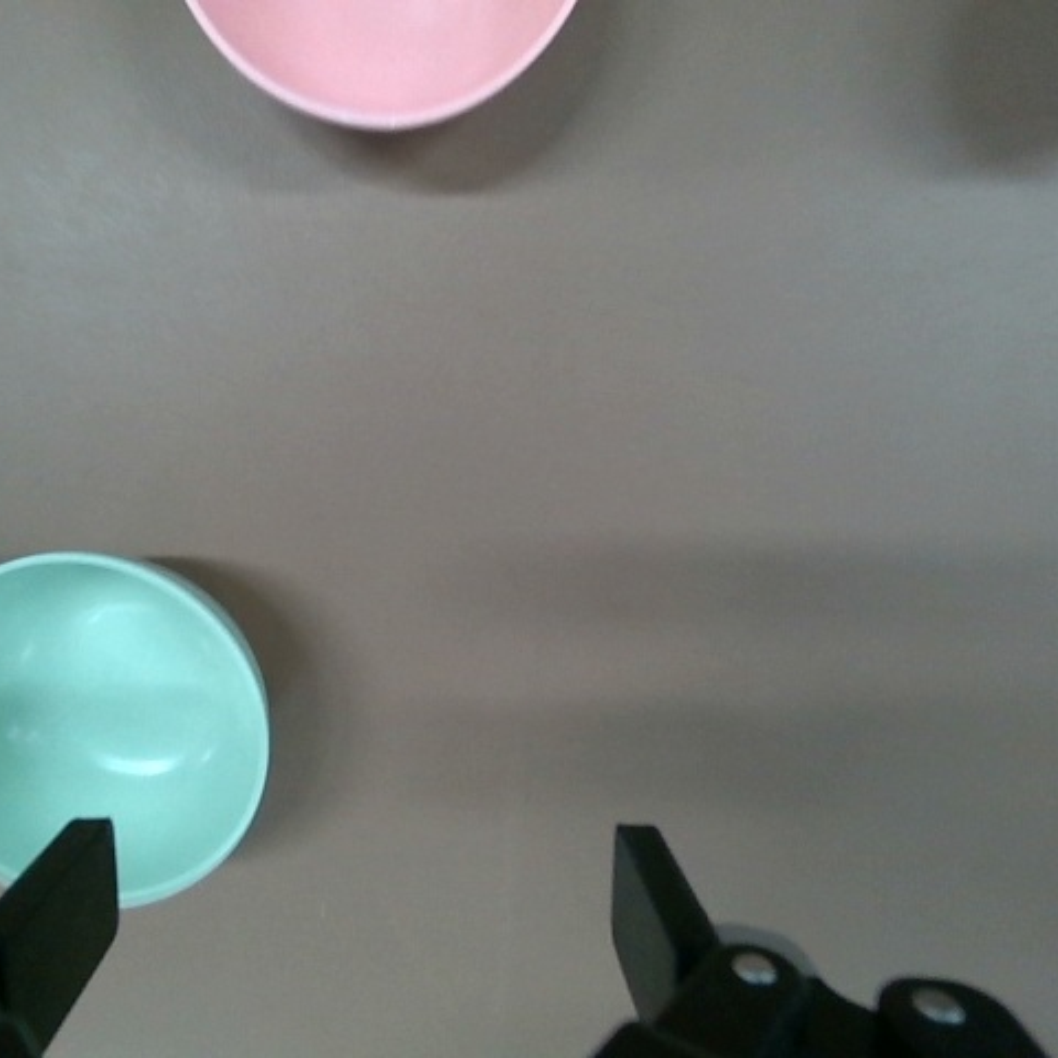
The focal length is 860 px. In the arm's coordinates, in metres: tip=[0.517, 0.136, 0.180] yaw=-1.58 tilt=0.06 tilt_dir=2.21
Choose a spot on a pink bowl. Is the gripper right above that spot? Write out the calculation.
Pink bowl: at (366, 65)
Spot straight below the gripper: (419, 609)
Error right in the picture: about -0.014 m
Error up in the picture: about 0.200 m
Picture right, in the arm's axes = (cos(yaw), sin(yaw)) = (cos(-1.58), sin(-1.58)) = (-0.009, -1.000)
Picture up, in the arm's axes = (-sin(yaw), cos(yaw)) = (1.000, -0.009)
Move = error right * picture right + error up * picture up = -0.014 * (-0.009, -1.000) + 0.200 * (1.000, -0.009) = (0.200, 0.012) m
Goal = tip + move = (0.517, 0.136) + (0.200, 0.012) = (0.717, 0.148) m
Length of the move = sqrt(0.200^2 + 0.012^2) = 0.200 m
Lined up (within 0.02 m)? 0.200 >= 0.02, so no
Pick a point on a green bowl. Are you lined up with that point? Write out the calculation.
Green bowl: at (78, 684)
Spot straight below the gripper: (419, 609)
Error right in the picture: about -0.143 m
Error up in the picture: about -0.030 m
Picture right, in the arm's axes = (cos(yaw), sin(yaw)) = (cos(-1.58), sin(-1.58)) = (-0.009, -1.000)
Picture up, in the arm's axes = (-sin(yaw), cos(yaw)) = (1.000, -0.009)
Move = error right * picture right + error up * picture up = -0.143 * (-0.009, -1.000) + (-0.030) * (1.000, -0.009) = (-0.029, 0.143) m
Goal = tip + move = (0.517, 0.136) + (-0.029, 0.143) = (0.488, 0.279) m
Length of the move = sqrt((-0.029)^2 + 0.143^2) = 0.146 m
Lined up (within 0.02 m)? 0.146 >= 0.02, so no
